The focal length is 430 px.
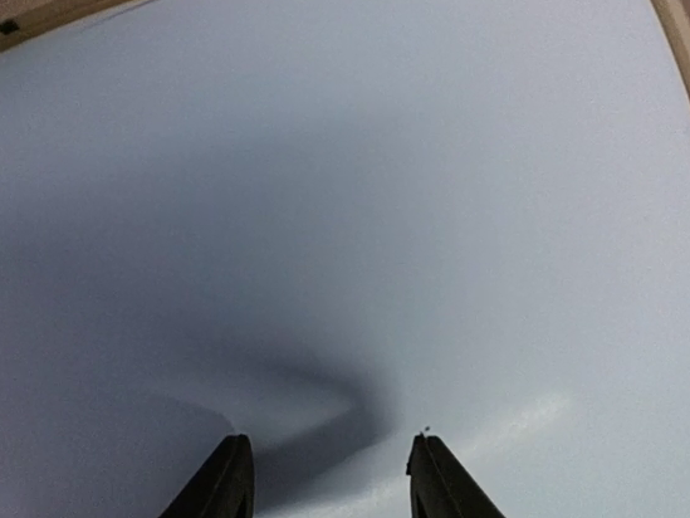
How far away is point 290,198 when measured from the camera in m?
0.096

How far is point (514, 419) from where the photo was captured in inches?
4.58

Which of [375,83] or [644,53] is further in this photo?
[644,53]

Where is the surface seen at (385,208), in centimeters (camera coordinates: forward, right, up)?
(10.3, 1.0, 1.2)

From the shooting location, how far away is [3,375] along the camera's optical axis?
0.079m

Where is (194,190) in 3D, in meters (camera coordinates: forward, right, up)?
(0.090, -0.033, 0.015)

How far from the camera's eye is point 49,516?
8.2 centimetres

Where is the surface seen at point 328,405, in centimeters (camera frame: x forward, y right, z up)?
(10.0, -0.4, -3.5)

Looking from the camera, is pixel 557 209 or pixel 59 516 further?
pixel 557 209

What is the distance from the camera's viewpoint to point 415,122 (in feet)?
0.341

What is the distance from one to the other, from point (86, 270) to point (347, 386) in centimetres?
6.7

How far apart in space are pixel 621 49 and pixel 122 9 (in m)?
0.166

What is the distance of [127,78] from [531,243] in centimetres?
11.5

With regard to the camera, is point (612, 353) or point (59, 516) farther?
point (612, 353)

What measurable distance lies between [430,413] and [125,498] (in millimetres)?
83

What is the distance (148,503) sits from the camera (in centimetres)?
8.8

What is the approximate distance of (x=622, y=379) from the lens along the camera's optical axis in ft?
0.426

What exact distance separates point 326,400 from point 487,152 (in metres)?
0.077

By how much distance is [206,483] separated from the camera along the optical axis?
0.234 ft

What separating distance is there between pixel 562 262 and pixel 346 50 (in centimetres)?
8.7

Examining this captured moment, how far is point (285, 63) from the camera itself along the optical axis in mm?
94
